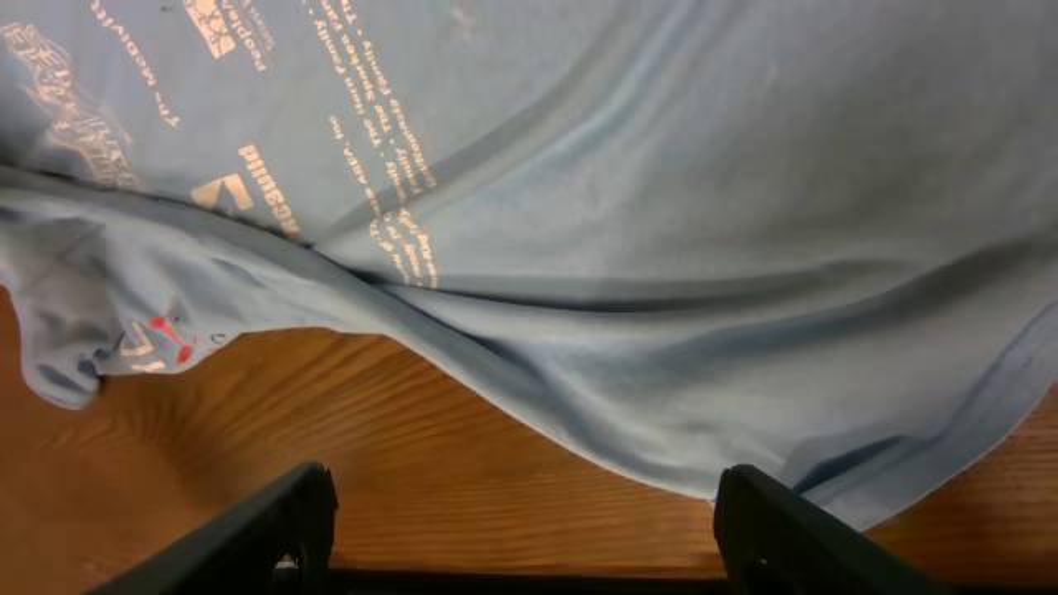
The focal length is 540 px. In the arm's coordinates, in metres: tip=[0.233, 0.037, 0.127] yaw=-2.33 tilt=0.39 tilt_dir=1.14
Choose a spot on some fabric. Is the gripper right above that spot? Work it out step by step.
Fabric: pixel (685, 212)
Spot straight below the gripper: (657, 210)
Gap right in the picture ≈ 0.010 m
Gap up in the picture ≈ 0.001 m
Picture right, in the arm's axes = (cos(yaw), sin(yaw)) = (cos(-2.33), sin(-2.33)) = (-0.688, -0.725)
Picture up, in the arm's axes = (-sin(yaw), cos(yaw)) = (0.725, -0.688)
Move = gap right * picture right + gap up * picture up = 0.010 * (-0.688, -0.725) + 0.001 * (0.725, -0.688) = (-0.006, -0.008) m
Target = tip + move = (0.233, 0.037) + (-0.006, -0.008) = (0.227, 0.029) m
Length of the move = sqrt((-0.006)^2 + (-0.008)^2) = 0.010 m
Lined up (within 0.02 m)? 0.010 < 0.02, so yes
